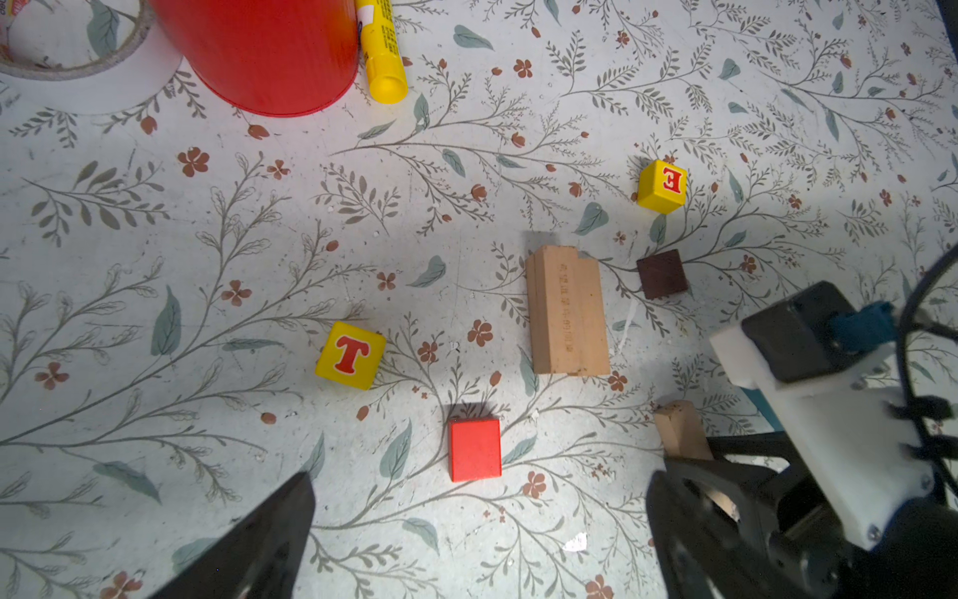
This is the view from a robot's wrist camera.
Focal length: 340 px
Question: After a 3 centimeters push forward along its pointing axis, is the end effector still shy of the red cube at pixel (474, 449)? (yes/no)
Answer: yes

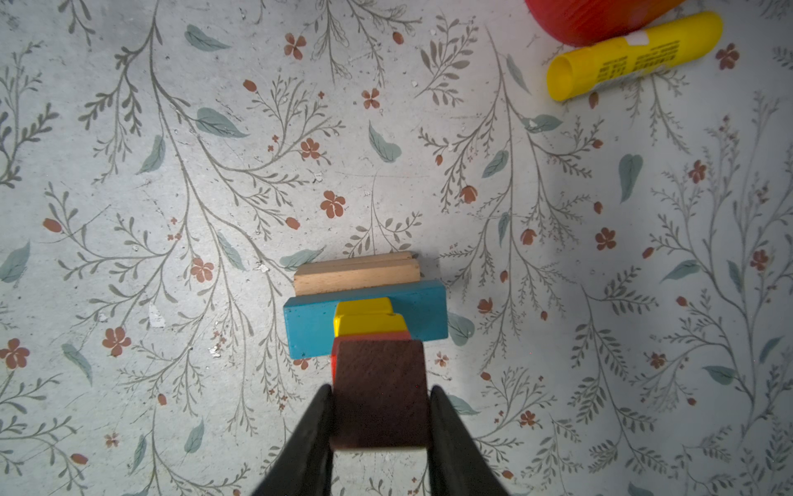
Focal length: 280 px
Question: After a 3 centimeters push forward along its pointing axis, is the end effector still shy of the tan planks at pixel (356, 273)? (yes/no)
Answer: yes

